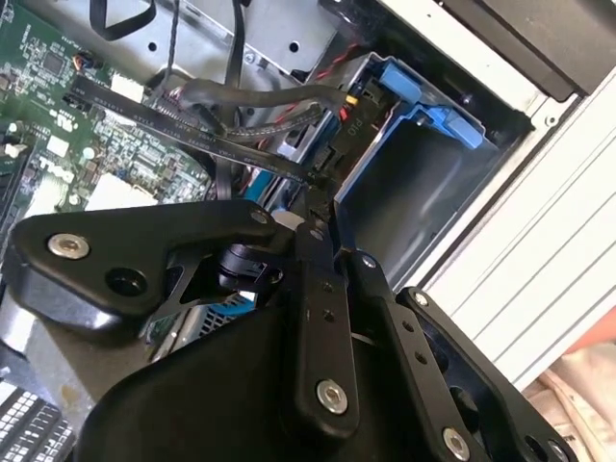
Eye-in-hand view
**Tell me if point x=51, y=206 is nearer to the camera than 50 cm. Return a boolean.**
true

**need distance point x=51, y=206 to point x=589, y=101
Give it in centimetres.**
approx 44 cm

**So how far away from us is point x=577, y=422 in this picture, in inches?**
19 in from the camera.

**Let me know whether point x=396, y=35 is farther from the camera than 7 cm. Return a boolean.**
true

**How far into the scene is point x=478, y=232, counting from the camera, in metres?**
Roughly 0.34 m from the viewpoint.

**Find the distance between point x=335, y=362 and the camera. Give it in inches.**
3 in.

